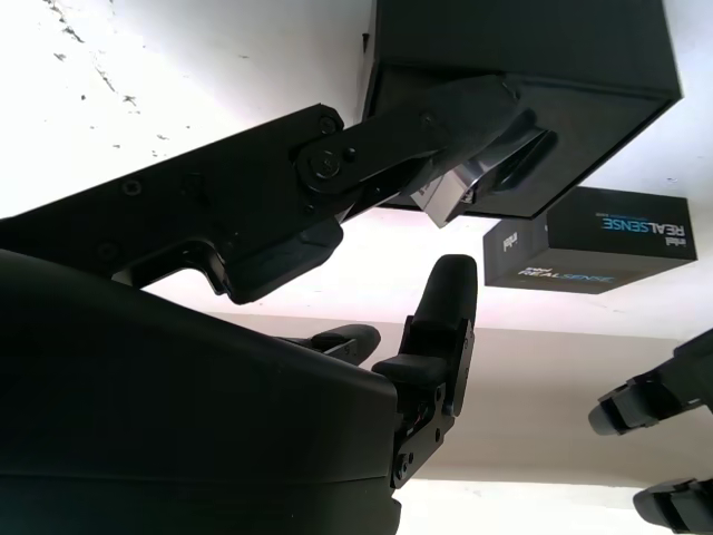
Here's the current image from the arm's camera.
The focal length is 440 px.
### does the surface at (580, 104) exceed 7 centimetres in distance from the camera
yep

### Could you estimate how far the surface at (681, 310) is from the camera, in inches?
21.3 inches

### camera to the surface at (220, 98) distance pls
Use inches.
7.5 inches

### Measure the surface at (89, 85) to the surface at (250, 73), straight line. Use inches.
2.9 inches

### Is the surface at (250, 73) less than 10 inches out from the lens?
yep

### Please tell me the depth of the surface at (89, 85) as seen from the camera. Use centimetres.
18.8 centimetres

